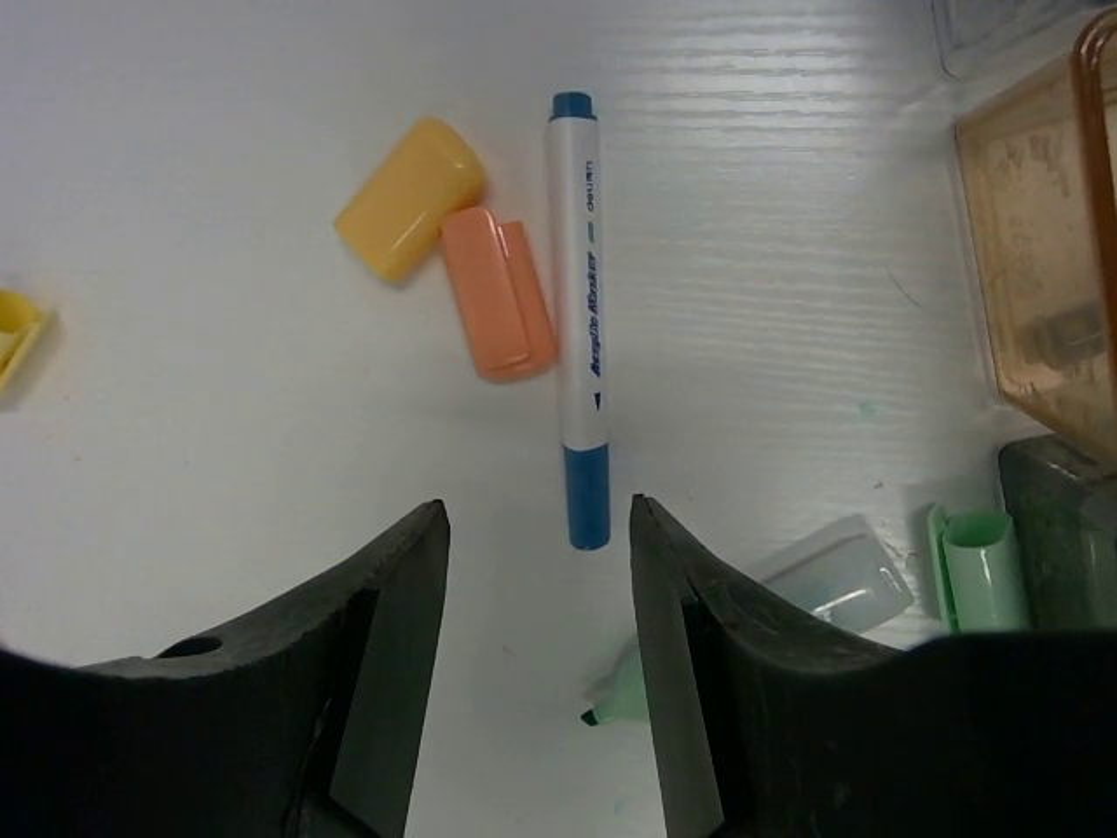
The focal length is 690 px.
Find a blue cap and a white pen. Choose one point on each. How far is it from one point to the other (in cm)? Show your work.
Blue cap: at (587, 467), depth ≈ 19.6 cm
White pen: at (571, 130), depth ≈ 17.8 cm
Offset in the image plane ≈ 8.8 cm
Depth offset = 19.6 - 17.8 = 1.8 cm
Total distance = √(offset in the image plane² + depth offset²) = √(8.8² + 1.8²) = 9.0 cm
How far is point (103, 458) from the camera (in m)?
0.231
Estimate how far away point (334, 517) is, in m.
0.221
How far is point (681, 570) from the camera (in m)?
0.101
